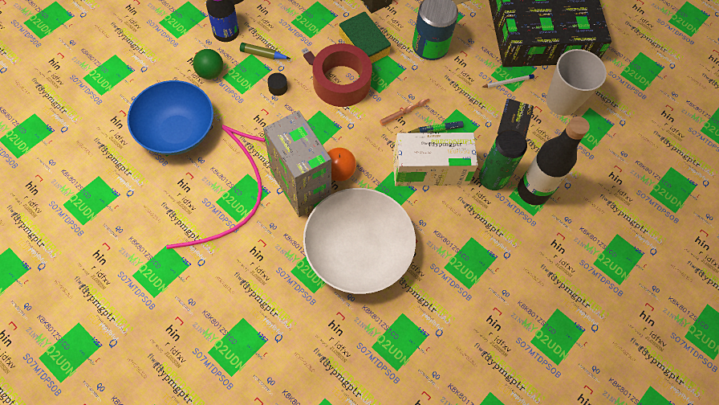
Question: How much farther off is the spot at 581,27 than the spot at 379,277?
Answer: About 16.5 cm

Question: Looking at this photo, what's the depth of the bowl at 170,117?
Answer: About 118.9 cm

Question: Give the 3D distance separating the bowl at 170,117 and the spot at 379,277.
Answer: About 49.1 cm

